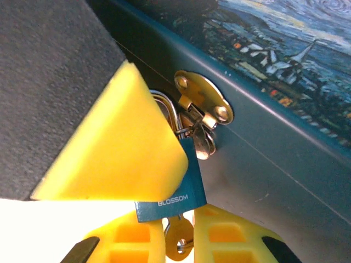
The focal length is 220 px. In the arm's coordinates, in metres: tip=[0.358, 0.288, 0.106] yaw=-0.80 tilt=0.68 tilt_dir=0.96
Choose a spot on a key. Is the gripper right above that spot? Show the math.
Key: pixel (176, 241)
Where the gripper would land: (179, 213)
Error right in the image ≈ 0.001 m
Error up in the image ≈ -0.008 m
Image right, in the arm's axes = (cos(yaw), sin(yaw)) = (cos(-0.80), sin(-0.80)) = (0.697, -0.717)
Image up, in the arm's axes = (-sin(yaw), cos(yaw)) = (0.717, 0.697)
Move = error right × image right + error up × image up = 0.001 × (0.697, -0.717) + (-0.008) × (0.717, 0.697) = (-0.005, -0.006) m
New position = tip + move = (0.358, 0.288) + (-0.005, -0.006) = (0.353, 0.282) m
Distance to move = √((-0.005)² + (-0.006)²) = 0.008 m
Lined up (within 0.02 m)? 0.008 < 0.02, so yes
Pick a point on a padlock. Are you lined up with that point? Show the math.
Padlock: pixel (185, 183)
Where the gripper would land: (179, 213)
Error right in the image ≈ 0.005 m
Error up in the image ≈ 0.013 m
Image right, in the arm's axes = (cos(yaw), sin(yaw)) = (cos(-0.80), sin(-0.80)) = (0.697, -0.717)
Image up, in the arm's axes = (-sin(yaw), cos(yaw)) = (0.717, 0.697)
Move = error right × image right + error up × image up = 0.005 × (0.697, -0.717) + 0.013 × (0.717, 0.697) = (0.013, 0.005) m
New position = tip + move = (0.358, 0.288) + (0.013, 0.005) = (0.371, 0.293) m
Distance to move = √(0.013² + 0.005²) = 0.014 m
Lined up (within 0.02 m)? 0.014 < 0.02, so yes
